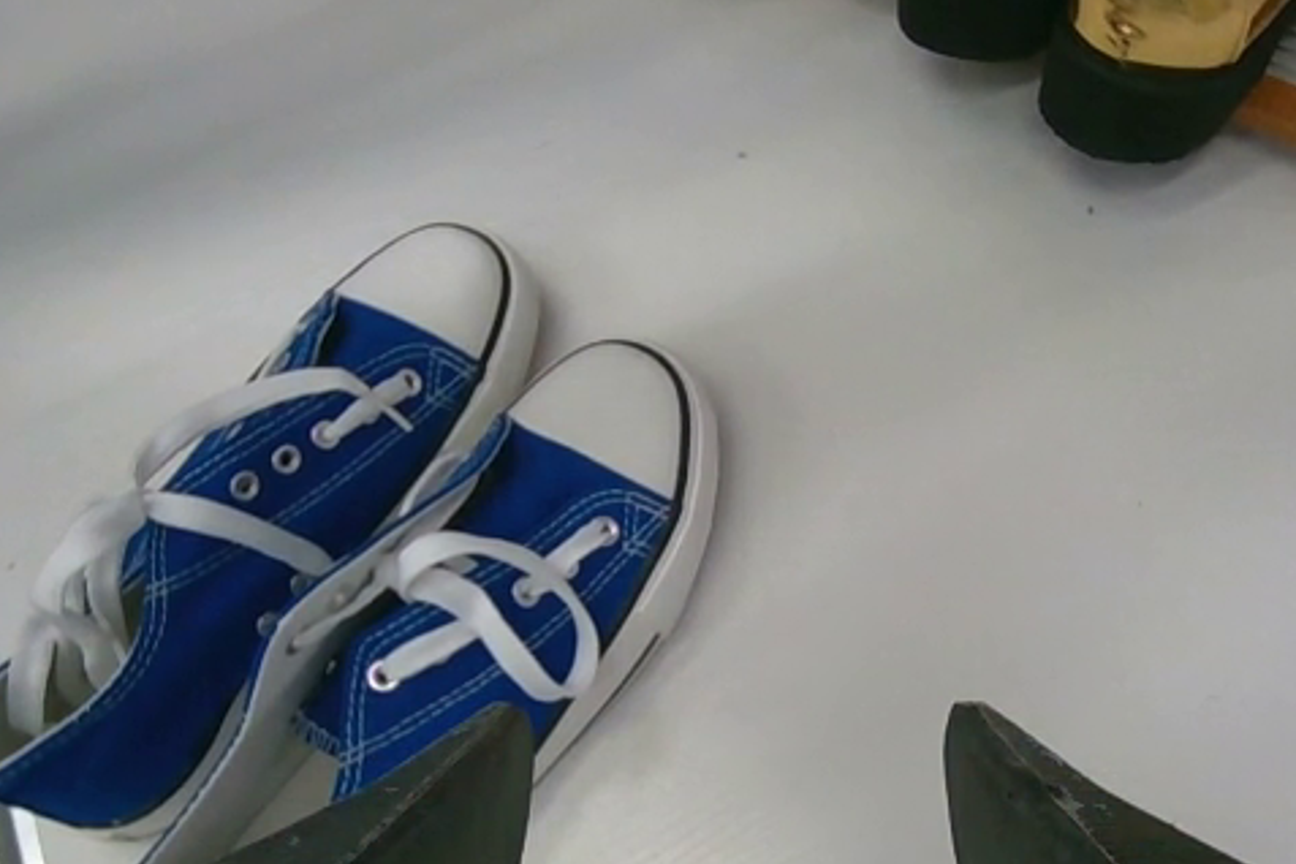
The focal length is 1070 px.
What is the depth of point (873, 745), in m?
0.352
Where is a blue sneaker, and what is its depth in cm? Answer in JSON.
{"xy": [120, 715], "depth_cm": 31.1}
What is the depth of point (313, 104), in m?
0.477
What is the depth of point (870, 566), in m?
0.375
